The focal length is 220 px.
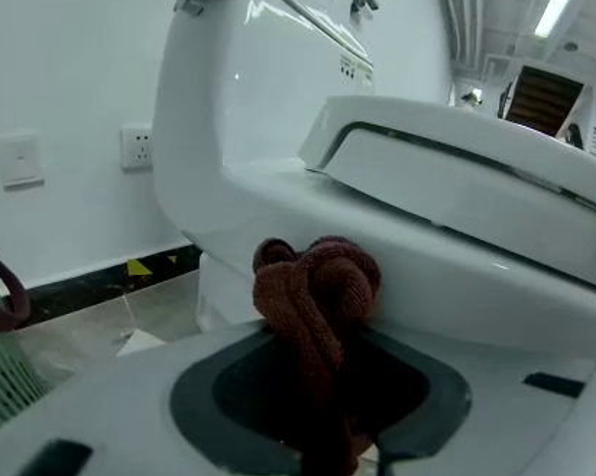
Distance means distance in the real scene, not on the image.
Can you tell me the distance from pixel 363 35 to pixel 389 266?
48.51 inches

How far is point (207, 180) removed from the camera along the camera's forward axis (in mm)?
189

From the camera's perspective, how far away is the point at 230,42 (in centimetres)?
15.4

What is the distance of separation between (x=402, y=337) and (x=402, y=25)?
1.862 m

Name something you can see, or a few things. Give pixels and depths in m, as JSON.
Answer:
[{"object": "bowl", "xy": [473, 274], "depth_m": 0.085}, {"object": "bunched cloth", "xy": [317, 290], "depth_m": 0.089}]

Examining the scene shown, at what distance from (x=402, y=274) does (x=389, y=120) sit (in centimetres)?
9.1

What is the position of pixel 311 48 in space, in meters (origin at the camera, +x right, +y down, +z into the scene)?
(0.016, -0.268, 0.241)

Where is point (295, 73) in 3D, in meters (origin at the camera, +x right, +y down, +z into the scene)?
(-0.006, -0.209, 0.231)

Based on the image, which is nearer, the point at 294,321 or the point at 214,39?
the point at 294,321

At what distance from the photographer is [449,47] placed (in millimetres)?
2134

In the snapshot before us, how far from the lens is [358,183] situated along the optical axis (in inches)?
5.13

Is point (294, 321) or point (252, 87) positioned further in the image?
point (252, 87)

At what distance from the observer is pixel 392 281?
11.6 cm

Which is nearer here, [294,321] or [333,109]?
[294,321]

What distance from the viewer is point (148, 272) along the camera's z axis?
1.740ft

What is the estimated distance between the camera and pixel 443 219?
0.334 feet

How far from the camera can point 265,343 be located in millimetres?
80

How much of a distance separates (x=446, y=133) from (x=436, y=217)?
4.7 cm
